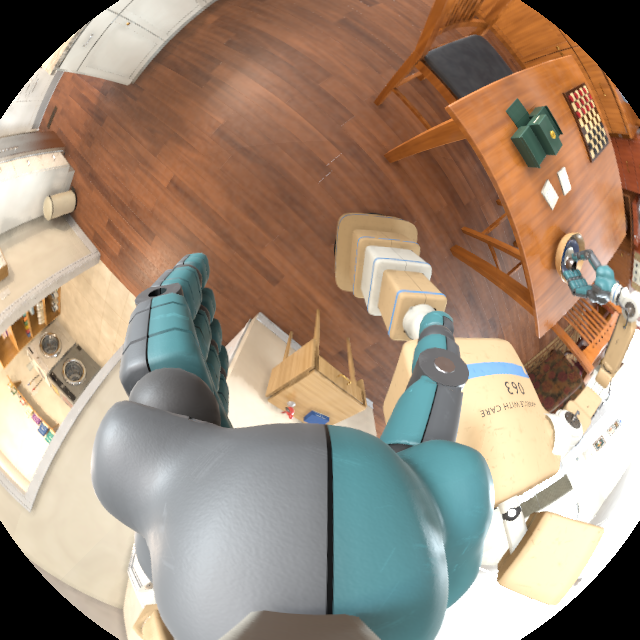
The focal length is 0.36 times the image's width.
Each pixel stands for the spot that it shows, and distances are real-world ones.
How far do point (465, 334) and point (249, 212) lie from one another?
2.152 meters

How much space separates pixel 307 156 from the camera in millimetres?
1195

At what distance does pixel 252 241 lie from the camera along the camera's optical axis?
4.958 feet

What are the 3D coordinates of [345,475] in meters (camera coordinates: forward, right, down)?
(0.025, 0.003, 0.020)

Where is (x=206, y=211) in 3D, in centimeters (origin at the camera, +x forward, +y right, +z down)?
(137.9, -82.3, -78.7)

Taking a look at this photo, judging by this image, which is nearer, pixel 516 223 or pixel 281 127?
pixel 516 223

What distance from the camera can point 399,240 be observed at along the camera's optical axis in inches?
41.56

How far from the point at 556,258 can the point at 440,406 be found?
0.916 metres

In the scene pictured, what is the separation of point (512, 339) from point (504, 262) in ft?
3.341

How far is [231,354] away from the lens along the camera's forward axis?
1.508 meters

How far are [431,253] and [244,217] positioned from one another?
138.1 cm

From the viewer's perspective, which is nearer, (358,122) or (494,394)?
(494,394)

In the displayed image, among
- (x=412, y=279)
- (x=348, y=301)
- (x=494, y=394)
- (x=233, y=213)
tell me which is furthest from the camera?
(x=348, y=301)

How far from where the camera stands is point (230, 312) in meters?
1.831

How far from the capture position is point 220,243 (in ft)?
4.967

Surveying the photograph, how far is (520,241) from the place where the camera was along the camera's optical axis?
495 mm

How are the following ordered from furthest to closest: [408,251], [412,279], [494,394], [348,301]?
[348,301], [408,251], [412,279], [494,394]

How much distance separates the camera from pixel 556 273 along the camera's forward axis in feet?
1.732

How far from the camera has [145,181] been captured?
1196 mm

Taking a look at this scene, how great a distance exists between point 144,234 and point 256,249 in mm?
1064

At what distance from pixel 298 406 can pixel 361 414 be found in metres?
1.049

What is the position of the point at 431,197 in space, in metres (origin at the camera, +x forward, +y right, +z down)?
(1.293, 0.776, -0.852)
